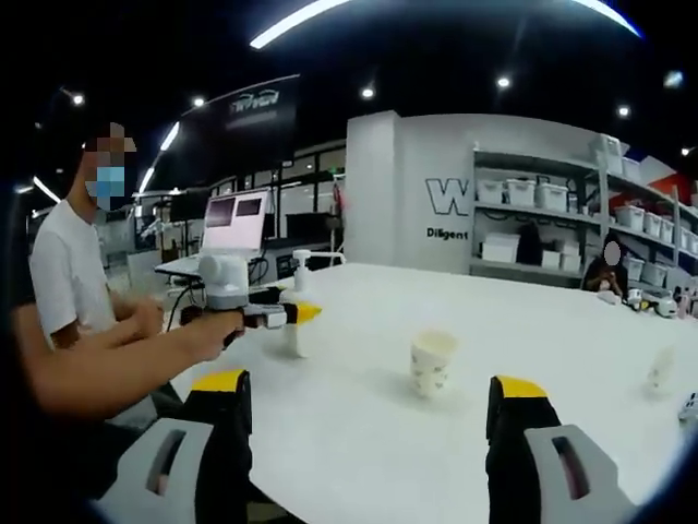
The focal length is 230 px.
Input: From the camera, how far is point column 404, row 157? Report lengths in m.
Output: roughly 2.97 metres
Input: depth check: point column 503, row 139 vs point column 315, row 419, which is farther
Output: point column 503, row 139
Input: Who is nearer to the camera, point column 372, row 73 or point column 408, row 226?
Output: point column 372, row 73
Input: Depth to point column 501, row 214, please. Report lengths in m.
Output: roughly 2.53 metres
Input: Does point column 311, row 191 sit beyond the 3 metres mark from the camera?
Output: yes
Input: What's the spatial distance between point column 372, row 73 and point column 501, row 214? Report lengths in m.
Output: roughly 2.43 metres
